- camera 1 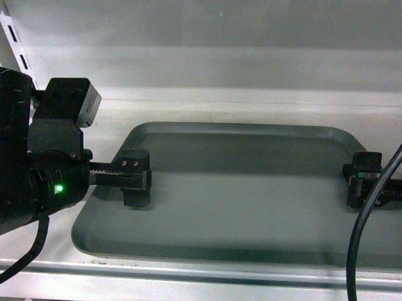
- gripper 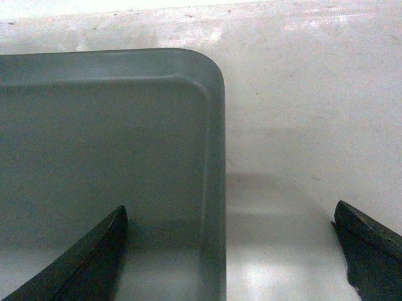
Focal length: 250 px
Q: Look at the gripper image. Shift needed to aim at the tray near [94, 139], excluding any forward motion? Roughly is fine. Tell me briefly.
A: Shift it 7cm left and 1cm up.
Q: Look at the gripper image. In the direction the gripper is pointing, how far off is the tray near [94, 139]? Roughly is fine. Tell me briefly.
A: Around 4cm to go.
